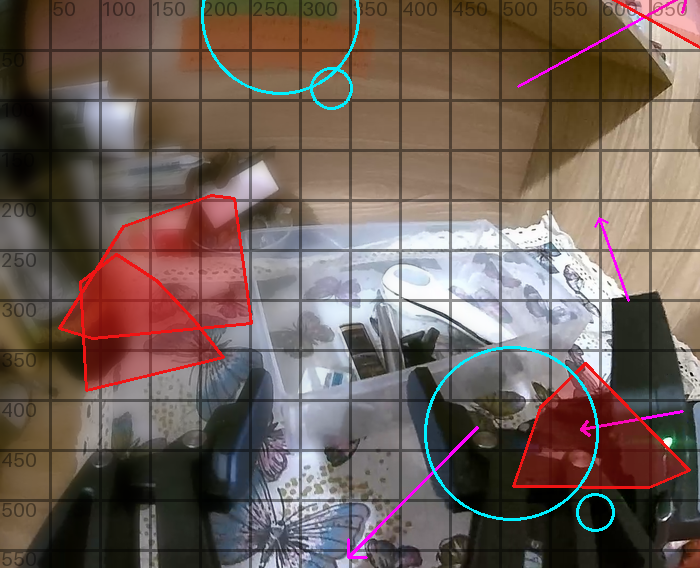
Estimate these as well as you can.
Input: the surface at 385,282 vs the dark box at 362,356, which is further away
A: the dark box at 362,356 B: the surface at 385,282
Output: B
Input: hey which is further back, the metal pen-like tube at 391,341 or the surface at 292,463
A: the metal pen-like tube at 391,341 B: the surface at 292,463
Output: A
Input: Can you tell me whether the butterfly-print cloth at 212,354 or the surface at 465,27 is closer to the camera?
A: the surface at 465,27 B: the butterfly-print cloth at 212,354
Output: B
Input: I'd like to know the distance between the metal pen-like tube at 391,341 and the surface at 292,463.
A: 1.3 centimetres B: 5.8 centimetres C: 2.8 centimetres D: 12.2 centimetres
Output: D
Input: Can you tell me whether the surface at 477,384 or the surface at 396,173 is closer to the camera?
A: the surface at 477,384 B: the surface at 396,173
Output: A
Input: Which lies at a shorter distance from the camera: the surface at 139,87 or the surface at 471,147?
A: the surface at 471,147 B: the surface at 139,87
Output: B
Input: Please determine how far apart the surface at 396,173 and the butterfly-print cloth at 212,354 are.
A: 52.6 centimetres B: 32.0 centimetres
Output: B
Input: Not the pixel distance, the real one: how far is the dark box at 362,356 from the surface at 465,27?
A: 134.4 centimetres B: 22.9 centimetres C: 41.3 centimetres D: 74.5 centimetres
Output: C
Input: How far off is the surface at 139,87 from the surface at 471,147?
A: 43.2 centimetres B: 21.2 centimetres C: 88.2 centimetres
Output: A
